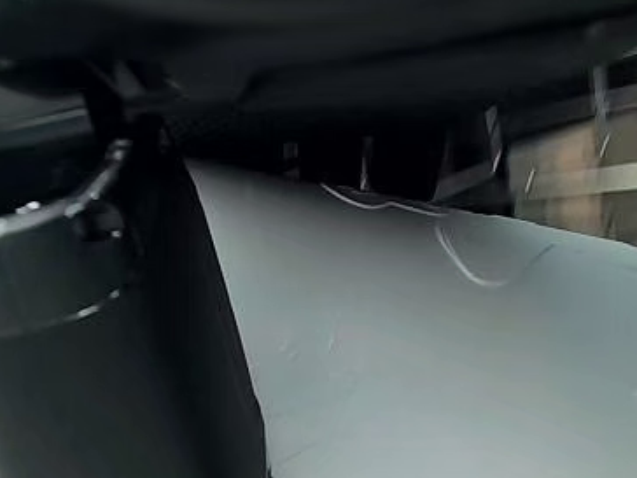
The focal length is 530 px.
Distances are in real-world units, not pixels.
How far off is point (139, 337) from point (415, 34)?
4.3 centimetres

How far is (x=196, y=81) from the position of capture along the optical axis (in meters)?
0.060

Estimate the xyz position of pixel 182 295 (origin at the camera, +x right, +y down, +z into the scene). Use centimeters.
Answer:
(-1.6, 0.7, 6.1)

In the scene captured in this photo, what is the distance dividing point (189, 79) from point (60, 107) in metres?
0.014

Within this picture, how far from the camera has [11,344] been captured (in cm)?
5.1

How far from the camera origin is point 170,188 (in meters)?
0.063

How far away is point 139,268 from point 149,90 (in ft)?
0.069

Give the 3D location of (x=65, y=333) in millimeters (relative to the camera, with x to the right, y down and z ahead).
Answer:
(-27, 10, 53)

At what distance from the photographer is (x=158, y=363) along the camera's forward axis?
0.188ft

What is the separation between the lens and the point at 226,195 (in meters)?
0.099

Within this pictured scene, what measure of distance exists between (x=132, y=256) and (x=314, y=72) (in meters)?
0.029

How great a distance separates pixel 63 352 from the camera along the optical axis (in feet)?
0.174

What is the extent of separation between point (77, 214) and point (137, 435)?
2.7 cm

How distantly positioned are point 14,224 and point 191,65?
0.98 inches

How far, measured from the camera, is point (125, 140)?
0.058 m

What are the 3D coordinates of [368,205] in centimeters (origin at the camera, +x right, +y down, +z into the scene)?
(0.9, -0.6, 10.5)

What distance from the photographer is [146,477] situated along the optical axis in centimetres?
6.1

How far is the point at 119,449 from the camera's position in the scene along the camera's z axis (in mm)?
59
